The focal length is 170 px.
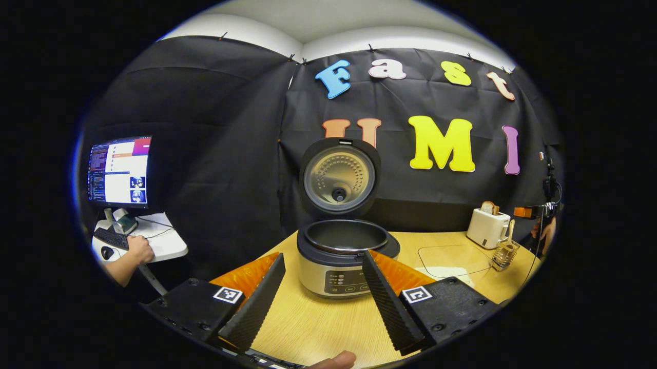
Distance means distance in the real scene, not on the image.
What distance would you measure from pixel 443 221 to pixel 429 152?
379 millimetres

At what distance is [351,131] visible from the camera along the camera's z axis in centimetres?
78.6

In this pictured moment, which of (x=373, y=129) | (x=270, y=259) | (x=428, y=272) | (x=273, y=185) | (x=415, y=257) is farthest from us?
(x=273, y=185)

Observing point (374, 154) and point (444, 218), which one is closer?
point (374, 154)

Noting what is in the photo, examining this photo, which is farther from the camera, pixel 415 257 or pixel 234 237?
pixel 234 237

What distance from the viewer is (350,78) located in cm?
76.9

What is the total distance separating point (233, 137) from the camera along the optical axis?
731mm

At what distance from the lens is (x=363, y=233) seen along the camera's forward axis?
39.3 centimetres

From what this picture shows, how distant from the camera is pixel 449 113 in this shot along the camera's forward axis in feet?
1.775

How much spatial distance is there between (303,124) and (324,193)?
24.19 inches

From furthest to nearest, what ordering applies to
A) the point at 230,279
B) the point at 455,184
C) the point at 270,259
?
the point at 455,184, the point at 270,259, the point at 230,279

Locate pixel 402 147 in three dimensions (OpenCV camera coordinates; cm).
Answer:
(34.7, -20.2, 68.3)

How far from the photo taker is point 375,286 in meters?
0.096

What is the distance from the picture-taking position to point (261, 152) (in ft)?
2.760

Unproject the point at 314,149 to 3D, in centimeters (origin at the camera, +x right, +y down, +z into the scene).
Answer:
(-3.1, -9.9, 37.6)

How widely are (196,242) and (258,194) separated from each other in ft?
1.603

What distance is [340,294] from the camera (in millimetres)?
247

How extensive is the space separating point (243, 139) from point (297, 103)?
41.8cm

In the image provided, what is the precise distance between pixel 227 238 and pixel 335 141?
0.809 metres

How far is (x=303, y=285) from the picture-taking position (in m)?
0.322

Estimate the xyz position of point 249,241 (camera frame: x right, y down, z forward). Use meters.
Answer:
(-0.449, 0.364, 0.812)

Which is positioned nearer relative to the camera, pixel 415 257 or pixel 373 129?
pixel 415 257

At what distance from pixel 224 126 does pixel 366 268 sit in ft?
3.013
